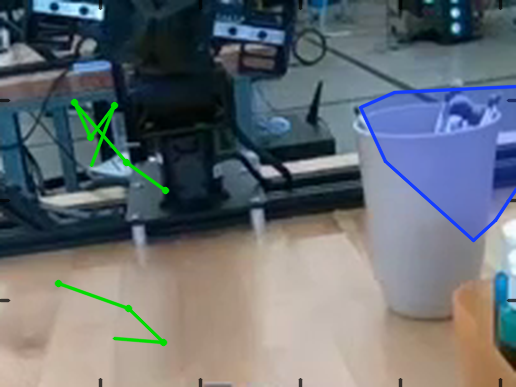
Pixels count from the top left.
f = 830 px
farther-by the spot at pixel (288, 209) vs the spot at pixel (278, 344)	24.2 cm
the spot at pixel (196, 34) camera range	56.0 cm
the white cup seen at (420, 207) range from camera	51.1 cm
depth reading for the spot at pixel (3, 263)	72.6 cm
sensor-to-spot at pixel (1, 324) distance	59.4 cm
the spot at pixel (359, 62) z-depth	551.2 cm
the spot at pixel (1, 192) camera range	73.0 cm
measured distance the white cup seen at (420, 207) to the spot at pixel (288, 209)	26.2 cm
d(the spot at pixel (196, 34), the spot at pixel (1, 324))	25.3 cm
